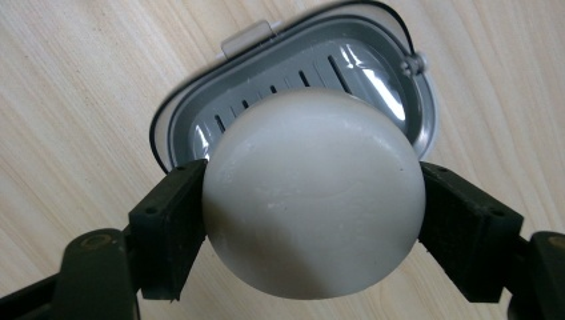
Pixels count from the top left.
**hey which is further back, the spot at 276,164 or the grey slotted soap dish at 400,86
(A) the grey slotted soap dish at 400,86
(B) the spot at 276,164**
A

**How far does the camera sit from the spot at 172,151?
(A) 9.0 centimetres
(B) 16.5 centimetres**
B

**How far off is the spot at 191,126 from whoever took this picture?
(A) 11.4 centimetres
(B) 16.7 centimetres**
B

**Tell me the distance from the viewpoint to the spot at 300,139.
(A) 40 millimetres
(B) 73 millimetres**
B

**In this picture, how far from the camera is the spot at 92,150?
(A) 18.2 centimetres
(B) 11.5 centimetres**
A

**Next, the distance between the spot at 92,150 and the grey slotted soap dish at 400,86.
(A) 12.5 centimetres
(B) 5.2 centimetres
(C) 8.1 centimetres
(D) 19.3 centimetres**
D

